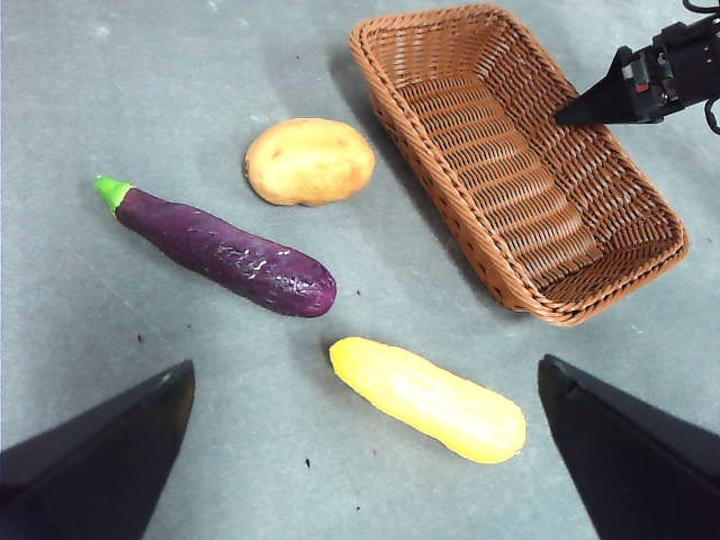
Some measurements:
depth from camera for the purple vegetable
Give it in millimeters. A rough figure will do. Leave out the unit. 315
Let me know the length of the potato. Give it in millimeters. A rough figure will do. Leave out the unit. 96
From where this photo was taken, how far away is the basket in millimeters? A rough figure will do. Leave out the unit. 383
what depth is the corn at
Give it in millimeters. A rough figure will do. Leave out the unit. 307
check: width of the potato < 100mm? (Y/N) Y
